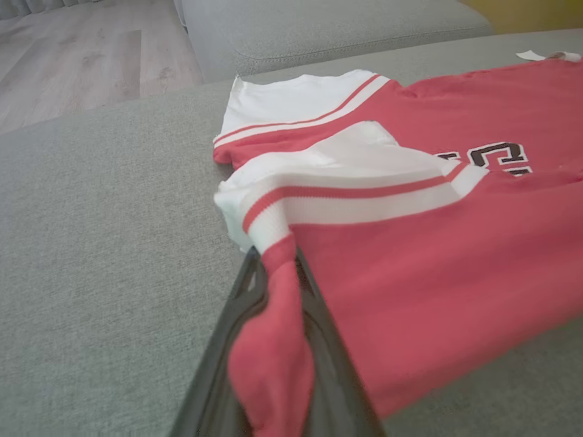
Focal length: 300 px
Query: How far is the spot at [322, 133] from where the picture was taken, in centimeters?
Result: ~22 centimeters
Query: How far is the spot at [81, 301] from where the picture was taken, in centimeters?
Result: ~15 centimeters
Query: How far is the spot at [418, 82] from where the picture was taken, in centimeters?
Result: ~26 centimeters
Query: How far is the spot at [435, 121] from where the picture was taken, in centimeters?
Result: ~23 centimeters
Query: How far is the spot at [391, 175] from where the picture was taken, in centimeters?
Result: ~14 centimeters
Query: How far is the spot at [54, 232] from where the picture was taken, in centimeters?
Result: ~18 centimeters
